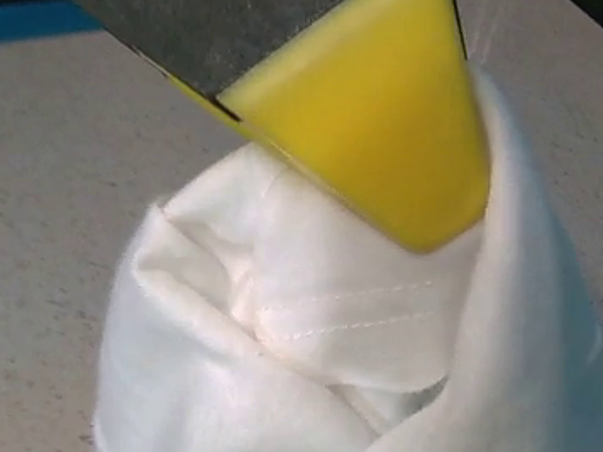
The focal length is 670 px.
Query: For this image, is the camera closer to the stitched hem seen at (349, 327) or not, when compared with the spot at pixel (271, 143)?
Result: Nope
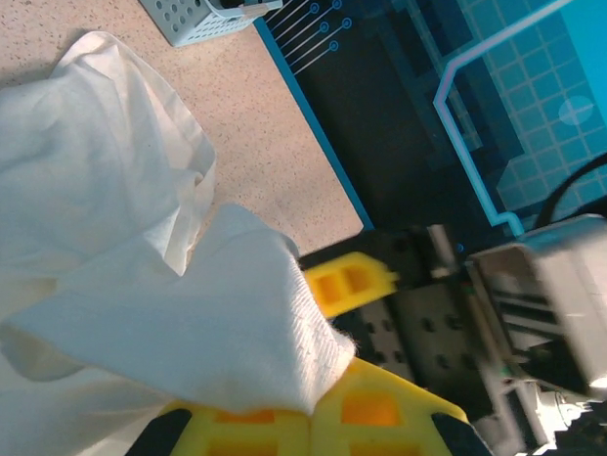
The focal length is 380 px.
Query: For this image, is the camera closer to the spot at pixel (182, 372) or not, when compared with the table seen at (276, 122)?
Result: Yep
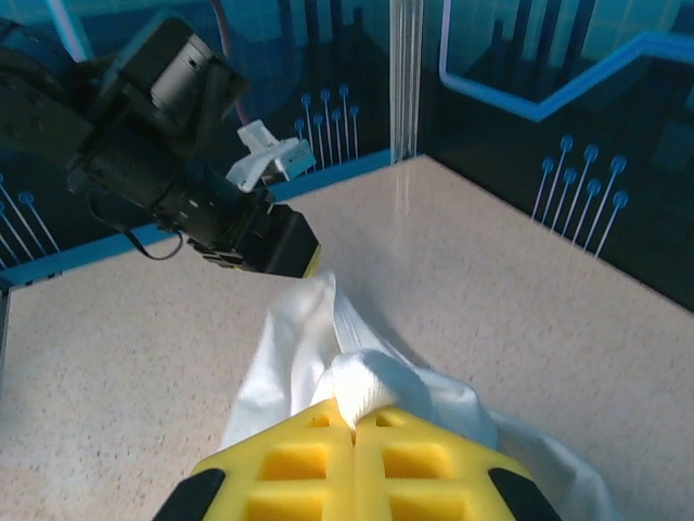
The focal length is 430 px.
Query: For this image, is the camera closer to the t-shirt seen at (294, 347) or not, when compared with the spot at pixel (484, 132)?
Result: Yep
